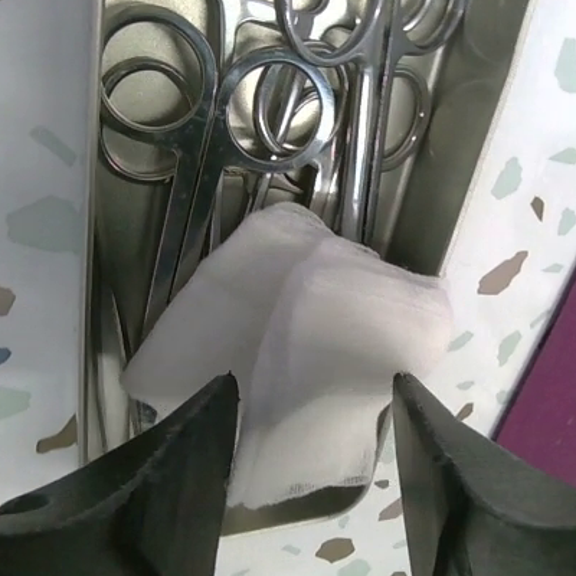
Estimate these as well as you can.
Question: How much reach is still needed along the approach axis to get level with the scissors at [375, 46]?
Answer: 2 inches

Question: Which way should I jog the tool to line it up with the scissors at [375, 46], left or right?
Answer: right

